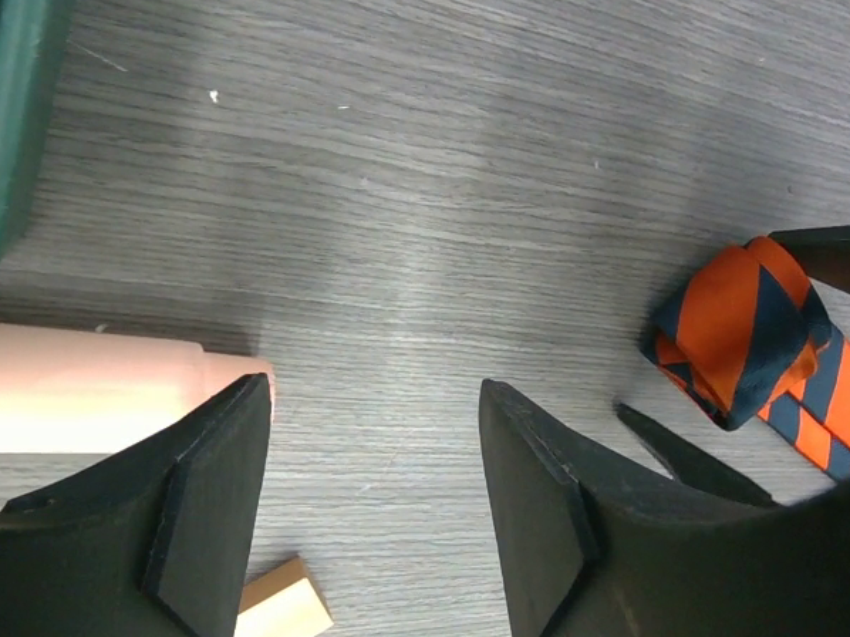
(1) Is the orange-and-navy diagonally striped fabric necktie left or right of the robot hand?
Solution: right
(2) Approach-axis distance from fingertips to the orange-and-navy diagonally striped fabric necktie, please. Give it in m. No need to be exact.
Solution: 0.04
